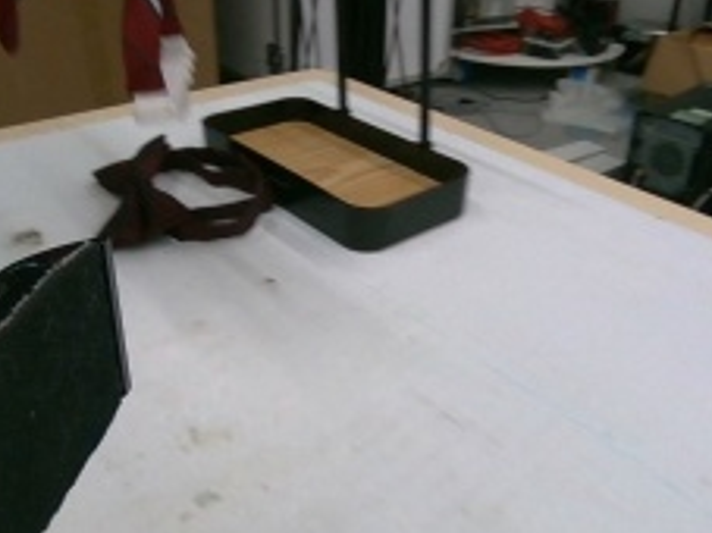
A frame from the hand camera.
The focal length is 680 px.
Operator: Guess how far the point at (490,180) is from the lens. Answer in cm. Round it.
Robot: Around 50 centimeters
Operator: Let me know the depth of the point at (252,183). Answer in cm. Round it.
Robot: Around 46 centimeters
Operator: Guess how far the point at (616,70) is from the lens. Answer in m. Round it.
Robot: Around 3.01 meters
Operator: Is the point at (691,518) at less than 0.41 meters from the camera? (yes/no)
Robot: Yes
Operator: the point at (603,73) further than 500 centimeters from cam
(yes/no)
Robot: No
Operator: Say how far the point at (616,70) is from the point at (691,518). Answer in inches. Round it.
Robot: Around 123 inches
